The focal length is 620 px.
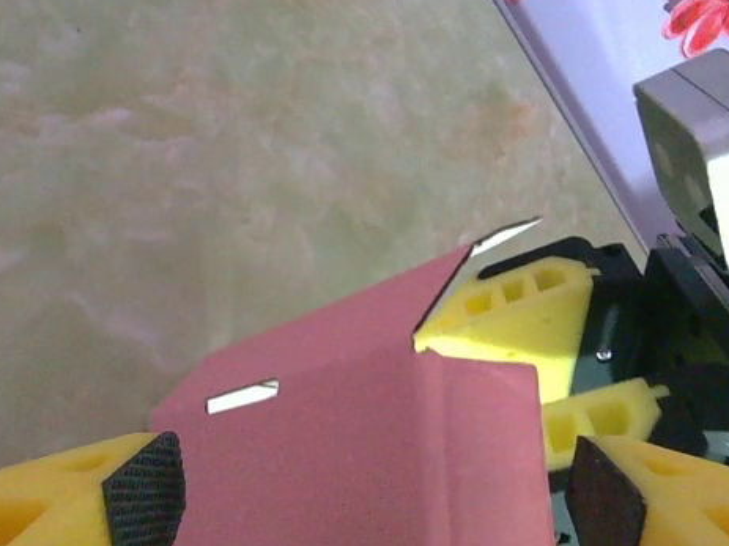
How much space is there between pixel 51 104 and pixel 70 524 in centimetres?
18.3

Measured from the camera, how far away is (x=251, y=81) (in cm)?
27.7

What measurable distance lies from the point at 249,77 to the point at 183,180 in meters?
0.068

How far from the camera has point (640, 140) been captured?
58.8cm

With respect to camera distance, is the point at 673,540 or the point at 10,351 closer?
the point at 673,540

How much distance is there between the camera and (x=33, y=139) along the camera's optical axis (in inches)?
7.98

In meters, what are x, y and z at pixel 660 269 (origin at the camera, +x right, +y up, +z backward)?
(0.089, 0.001, -0.185)

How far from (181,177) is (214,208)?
0.058ft

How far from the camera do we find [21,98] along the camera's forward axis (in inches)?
8.00

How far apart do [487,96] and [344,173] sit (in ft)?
0.566

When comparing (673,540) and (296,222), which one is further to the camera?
(296,222)

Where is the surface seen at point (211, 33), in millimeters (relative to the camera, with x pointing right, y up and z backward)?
(-68, 106, -268)

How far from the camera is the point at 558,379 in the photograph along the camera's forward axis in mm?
205

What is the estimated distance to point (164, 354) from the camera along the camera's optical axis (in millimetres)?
215

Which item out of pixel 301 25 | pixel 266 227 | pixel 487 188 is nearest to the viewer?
pixel 266 227

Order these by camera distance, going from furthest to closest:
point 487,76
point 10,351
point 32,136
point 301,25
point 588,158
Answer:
point 588,158 → point 487,76 → point 301,25 → point 32,136 → point 10,351

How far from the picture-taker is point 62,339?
0.193m

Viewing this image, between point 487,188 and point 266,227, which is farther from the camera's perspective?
point 487,188

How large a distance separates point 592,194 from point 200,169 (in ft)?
1.174

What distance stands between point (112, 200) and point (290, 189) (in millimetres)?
81

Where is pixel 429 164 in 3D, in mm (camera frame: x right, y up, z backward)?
(37, 63, -354)

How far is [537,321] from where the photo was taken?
19.2cm

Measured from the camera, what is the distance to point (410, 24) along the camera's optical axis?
382 mm
